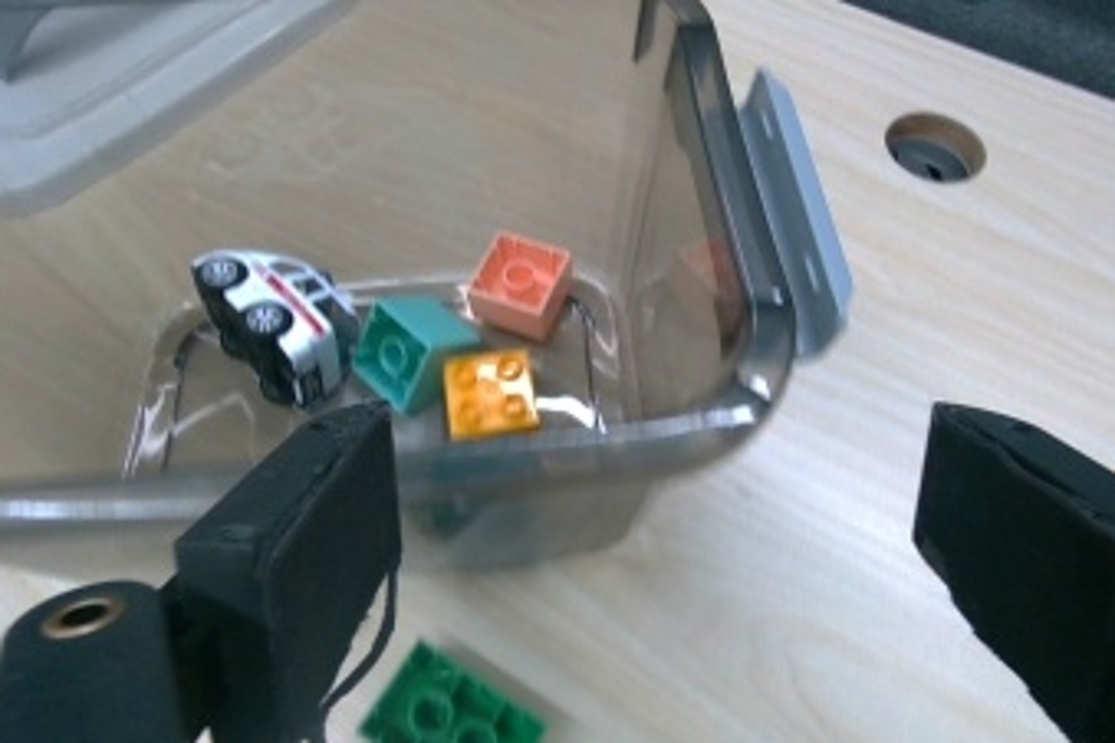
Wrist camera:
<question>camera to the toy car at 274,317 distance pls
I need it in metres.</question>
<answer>Around 0.248 metres.</answer>
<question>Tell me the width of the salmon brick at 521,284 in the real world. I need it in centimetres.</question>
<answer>I'd put it at 3.6 centimetres.</answer>
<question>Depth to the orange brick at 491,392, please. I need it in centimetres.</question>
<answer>I'd say 25.9 centimetres.</answer>
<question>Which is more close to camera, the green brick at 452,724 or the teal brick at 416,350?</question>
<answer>The green brick is closer.</answer>
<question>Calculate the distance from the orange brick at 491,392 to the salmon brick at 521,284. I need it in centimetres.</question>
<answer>Straight line: 5.2 centimetres.</answer>
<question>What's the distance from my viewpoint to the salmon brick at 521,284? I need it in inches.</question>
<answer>The depth is 11.3 inches.</answer>
